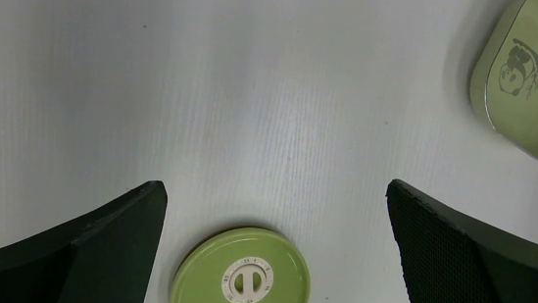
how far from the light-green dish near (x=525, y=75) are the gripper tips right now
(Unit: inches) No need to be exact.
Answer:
13 inches
